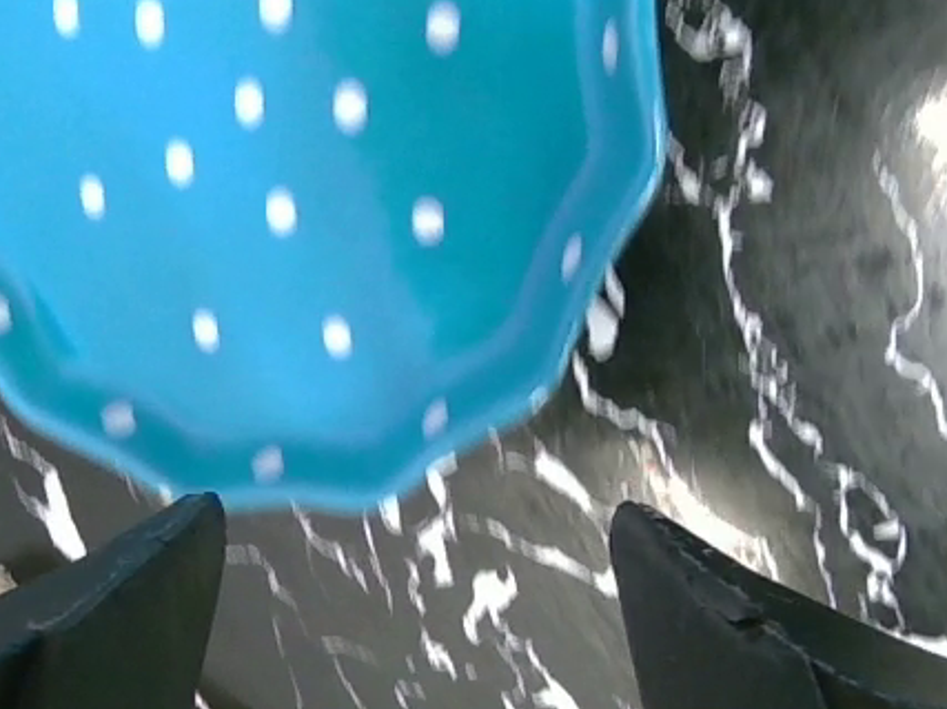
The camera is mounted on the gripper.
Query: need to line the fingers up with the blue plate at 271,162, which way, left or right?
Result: Left.
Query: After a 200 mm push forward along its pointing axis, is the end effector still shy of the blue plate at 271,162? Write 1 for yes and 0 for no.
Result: 0
